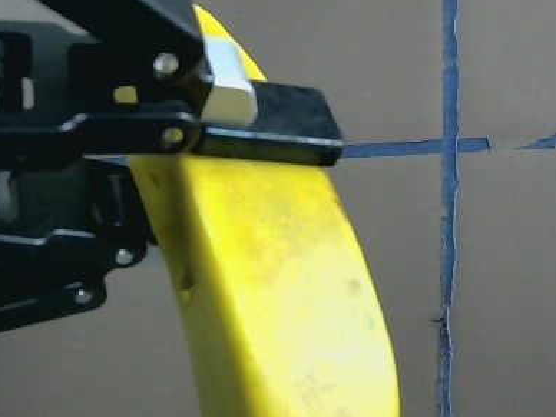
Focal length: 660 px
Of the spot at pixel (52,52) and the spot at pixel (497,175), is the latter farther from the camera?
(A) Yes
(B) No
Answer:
(A)
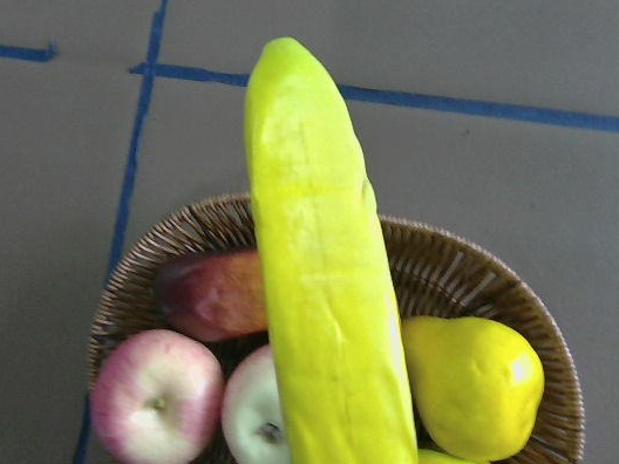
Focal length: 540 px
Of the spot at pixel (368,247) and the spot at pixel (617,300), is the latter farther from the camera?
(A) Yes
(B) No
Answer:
(A)
